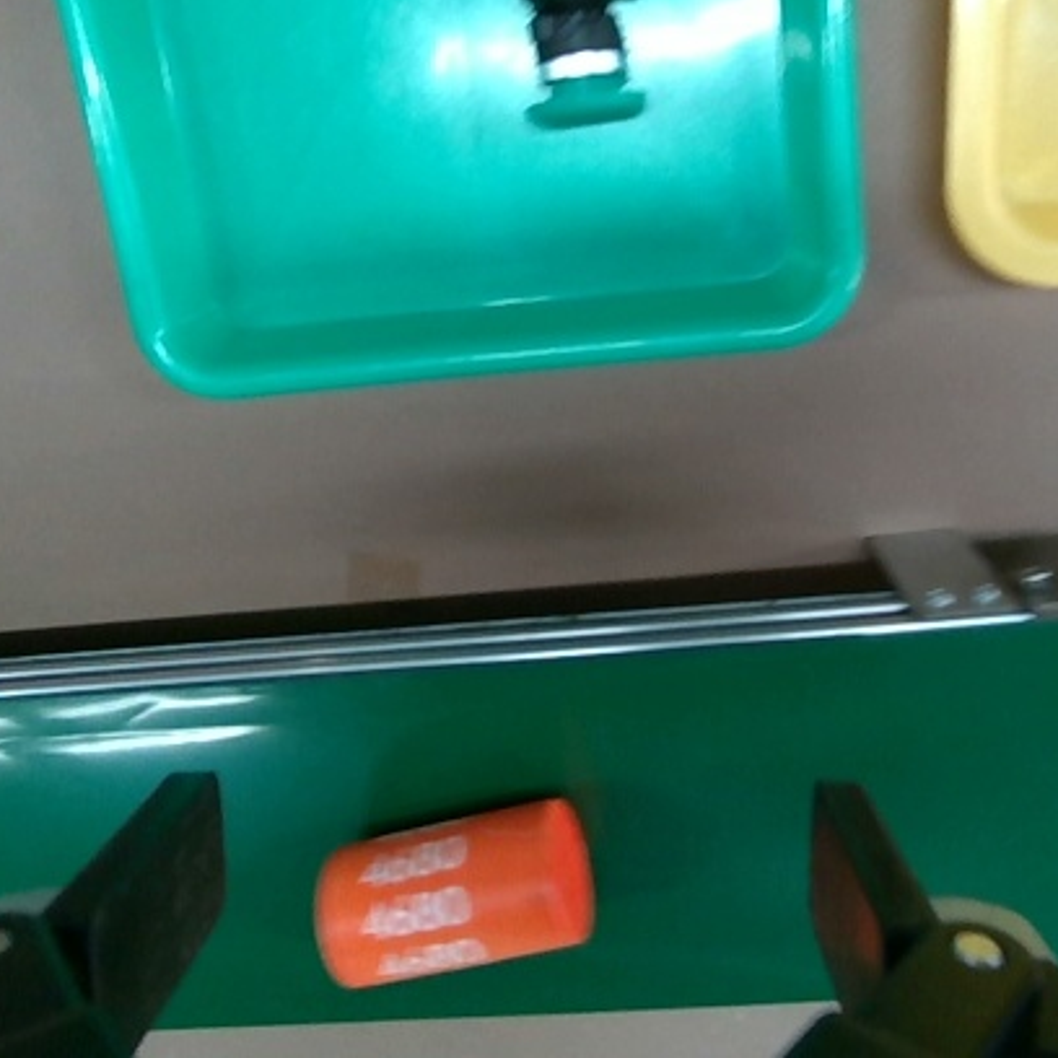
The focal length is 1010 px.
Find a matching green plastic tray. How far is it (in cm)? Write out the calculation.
Location: (294, 14)
Edges: (85, 106), (854, 76)
Apparent size = √((854 - 85)² + (106 - 76)²) = 770 px
Real size ≈ 25.1 cm
Distance = focal length × real size / apparent size = 1010 × 25.1 / 770 = 32.9 cm
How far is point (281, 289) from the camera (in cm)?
36.7
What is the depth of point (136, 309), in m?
0.350
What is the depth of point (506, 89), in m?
0.343
